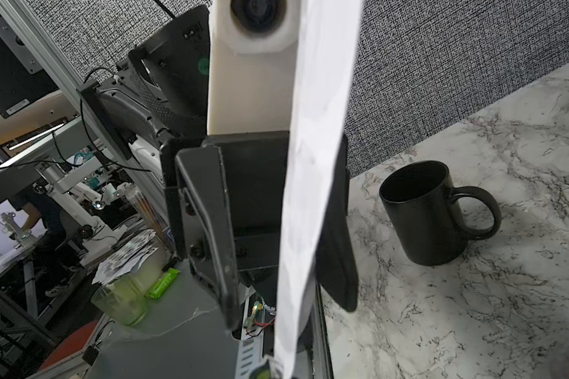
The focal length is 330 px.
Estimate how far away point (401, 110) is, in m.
0.738
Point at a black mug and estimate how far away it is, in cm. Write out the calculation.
Location: (429, 214)
Endpoints: (421, 161), (462, 252)
Size in pixels = sqrt((462 - 421)^2 + (252 - 161)^2) = 100 px
Real size ≈ 12.2 cm
Distance from the camera = focal length * real size / size in pixels = 330 * 12.2 / 100 = 40.3 cm
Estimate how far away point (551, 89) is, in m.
0.591
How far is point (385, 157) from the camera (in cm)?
79.1
